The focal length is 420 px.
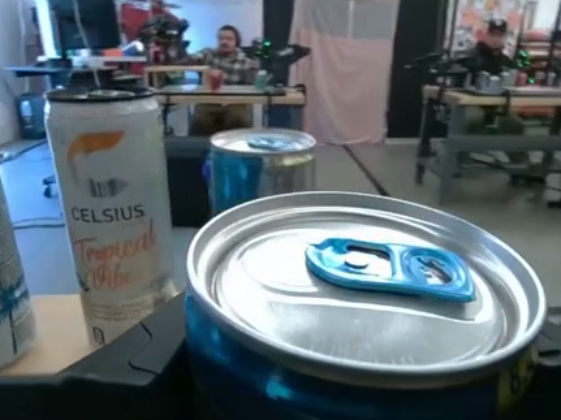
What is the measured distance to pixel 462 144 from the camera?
3247mm

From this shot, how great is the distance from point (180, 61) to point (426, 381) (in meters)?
3.431

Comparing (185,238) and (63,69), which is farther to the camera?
(63,69)

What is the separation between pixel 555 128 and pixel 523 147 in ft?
1.664

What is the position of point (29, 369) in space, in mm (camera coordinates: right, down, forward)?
(-150, 96, 248)

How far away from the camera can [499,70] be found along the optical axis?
3425 millimetres

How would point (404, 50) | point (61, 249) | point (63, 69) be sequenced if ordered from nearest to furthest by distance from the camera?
point (61, 249), point (63, 69), point (404, 50)

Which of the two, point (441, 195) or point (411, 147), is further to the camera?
point (411, 147)

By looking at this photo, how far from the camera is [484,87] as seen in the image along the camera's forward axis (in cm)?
328.2

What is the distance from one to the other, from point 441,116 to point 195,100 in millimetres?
2097

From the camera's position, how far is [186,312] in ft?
0.229

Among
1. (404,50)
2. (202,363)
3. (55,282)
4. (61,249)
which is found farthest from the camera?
(404,50)

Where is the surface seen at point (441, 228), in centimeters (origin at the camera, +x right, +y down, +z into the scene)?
(3.6, 0.4, 9.4)

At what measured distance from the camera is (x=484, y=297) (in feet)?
0.239

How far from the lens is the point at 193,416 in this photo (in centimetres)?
7.3

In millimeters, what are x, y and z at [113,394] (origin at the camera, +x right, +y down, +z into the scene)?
(-19, 21, 47)

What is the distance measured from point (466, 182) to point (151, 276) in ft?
13.807

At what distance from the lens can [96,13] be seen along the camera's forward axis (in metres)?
3.019

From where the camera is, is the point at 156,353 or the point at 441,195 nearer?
the point at 156,353

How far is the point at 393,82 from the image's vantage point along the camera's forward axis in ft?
16.728

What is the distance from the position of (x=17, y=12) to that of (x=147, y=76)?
3290 millimetres

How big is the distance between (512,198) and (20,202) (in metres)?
4.120

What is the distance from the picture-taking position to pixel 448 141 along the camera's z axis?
3.279m
